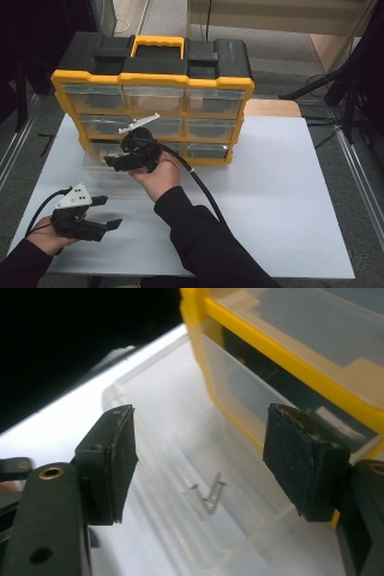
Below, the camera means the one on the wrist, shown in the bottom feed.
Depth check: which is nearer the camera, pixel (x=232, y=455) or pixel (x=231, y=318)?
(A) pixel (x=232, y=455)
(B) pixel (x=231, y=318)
B
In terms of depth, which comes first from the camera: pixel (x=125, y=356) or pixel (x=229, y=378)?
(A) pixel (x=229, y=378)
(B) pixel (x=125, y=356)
A
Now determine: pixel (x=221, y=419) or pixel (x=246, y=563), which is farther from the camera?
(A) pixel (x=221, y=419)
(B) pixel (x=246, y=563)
A
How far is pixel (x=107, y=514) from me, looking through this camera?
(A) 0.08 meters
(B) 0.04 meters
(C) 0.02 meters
A
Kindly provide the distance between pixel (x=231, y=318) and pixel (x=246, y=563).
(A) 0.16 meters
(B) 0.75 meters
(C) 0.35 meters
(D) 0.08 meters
A
